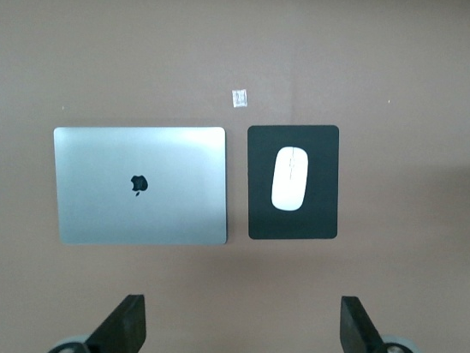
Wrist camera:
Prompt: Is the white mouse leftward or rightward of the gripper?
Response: right

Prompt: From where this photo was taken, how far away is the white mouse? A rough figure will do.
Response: 60 cm

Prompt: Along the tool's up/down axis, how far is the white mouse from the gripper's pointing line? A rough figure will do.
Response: 5 cm up

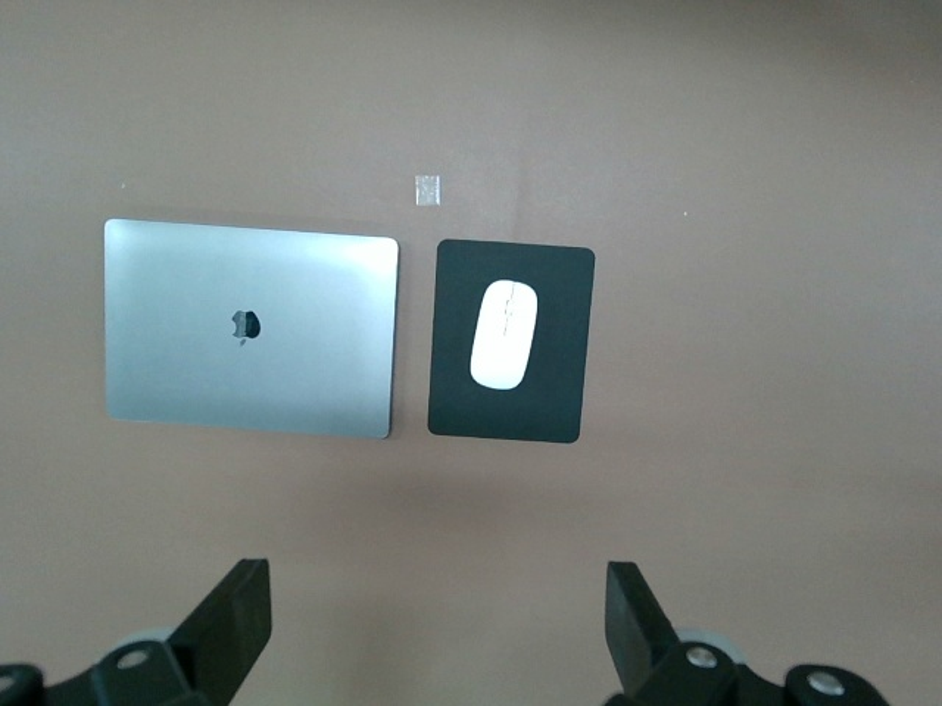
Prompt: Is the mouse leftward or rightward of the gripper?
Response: right

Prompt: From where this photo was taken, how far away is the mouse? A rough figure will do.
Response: 60 cm

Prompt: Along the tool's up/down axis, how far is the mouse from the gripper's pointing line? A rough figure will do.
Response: 5 cm up

